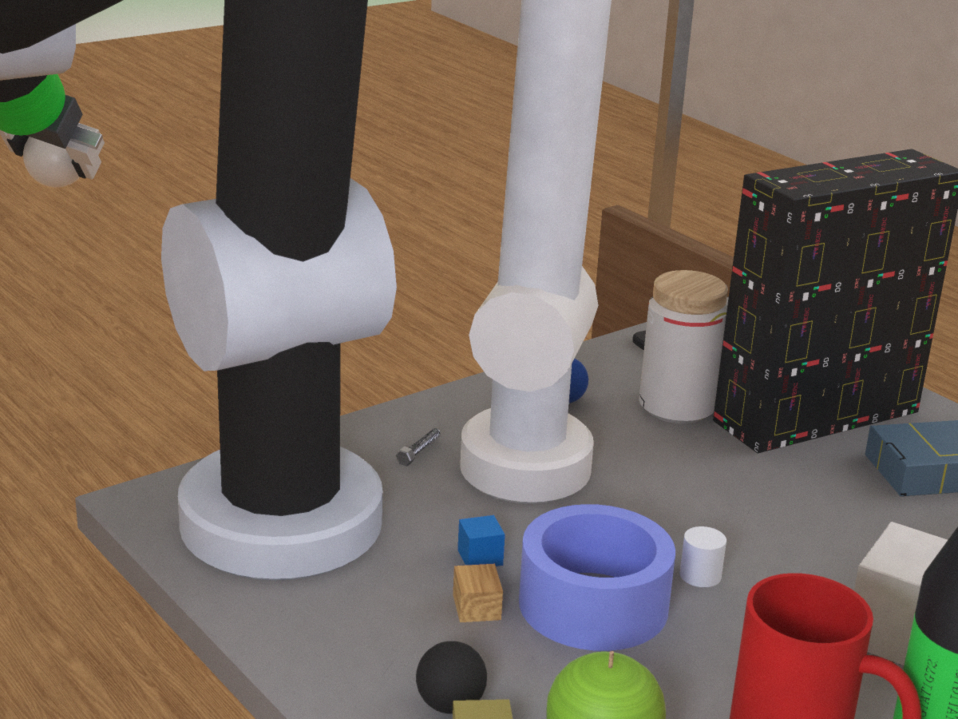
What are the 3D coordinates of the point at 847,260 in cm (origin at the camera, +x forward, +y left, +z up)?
(117.3, -28.5, 7.6)

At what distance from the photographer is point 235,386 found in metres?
1.00

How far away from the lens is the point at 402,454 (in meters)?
1.17

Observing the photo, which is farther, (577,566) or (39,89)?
(39,89)

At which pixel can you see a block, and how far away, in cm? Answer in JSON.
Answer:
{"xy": [480, 541], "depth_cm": 104.2}

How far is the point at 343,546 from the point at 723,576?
0.27m

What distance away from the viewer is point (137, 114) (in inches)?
191.21

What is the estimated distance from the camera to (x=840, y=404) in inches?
48.74

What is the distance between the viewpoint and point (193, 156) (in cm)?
451.9

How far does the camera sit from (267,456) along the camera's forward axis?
1017 millimetres

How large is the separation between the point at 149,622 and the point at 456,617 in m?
1.57

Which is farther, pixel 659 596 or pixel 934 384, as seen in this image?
pixel 934 384

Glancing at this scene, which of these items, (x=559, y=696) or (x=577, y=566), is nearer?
(x=559, y=696)

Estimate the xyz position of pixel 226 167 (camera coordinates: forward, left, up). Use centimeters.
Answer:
(93.0, 15.5, 11.8)

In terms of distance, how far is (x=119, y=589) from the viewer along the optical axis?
8.324 feet

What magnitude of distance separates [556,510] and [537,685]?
13.7 cm

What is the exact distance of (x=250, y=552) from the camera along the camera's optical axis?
3.331 ft

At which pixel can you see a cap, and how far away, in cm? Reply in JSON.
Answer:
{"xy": [702, 557], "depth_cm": 103.2}

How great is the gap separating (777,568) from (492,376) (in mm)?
243
